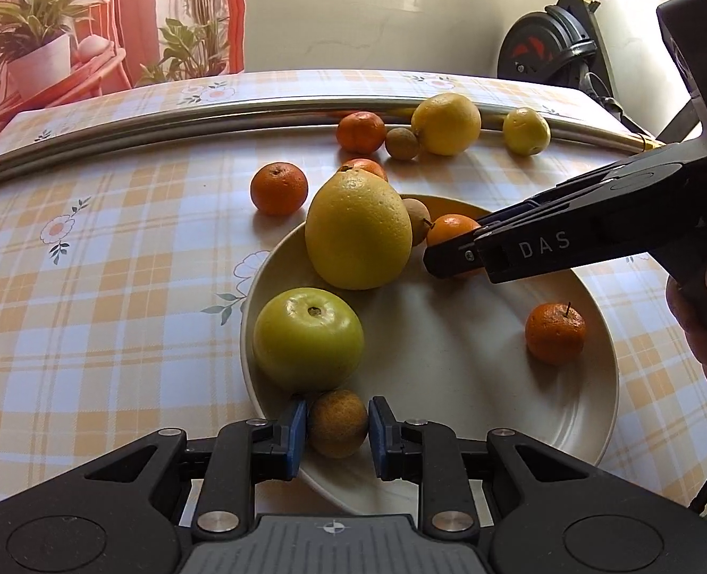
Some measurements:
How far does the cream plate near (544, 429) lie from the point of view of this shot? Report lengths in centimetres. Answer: 17.8
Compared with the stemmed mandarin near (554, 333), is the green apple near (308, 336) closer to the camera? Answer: yes
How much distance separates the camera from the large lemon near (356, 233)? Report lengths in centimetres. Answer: 18.9
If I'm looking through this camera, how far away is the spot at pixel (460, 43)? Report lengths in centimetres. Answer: 132.9
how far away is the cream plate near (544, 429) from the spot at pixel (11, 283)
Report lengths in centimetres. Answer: 35.1
